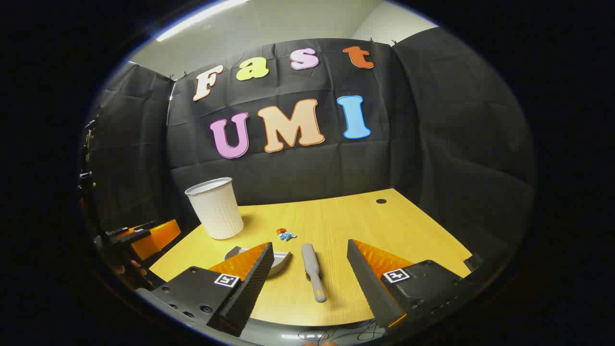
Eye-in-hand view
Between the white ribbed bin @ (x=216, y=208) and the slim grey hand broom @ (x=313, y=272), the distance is forty-nine centimetres.
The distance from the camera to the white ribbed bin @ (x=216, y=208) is fifty-seven centimetres.
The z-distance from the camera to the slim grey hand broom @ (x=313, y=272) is thirty-three centimetres.
